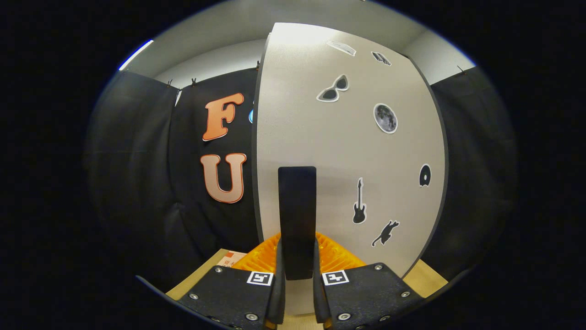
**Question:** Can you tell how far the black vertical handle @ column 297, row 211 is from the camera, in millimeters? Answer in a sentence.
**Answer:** The z-distance from the camera to the black vertical handle @ column 297, row 211 is 124 mm.

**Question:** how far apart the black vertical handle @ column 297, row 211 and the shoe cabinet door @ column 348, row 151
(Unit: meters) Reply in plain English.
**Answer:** Straight-line distance, the black vertical handle @ column 297, row 211 to the shoe cabinet door @ column 348, row 151: 0.091 m.

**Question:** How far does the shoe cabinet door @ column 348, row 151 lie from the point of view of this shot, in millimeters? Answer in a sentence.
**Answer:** The shoe cabinet door @ column 348, row 151 sits 156 mm from the camera.

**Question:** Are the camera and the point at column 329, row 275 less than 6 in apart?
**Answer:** yes

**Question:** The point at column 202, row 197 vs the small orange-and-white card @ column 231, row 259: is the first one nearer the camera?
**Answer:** no

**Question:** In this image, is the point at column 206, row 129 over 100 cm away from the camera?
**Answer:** no

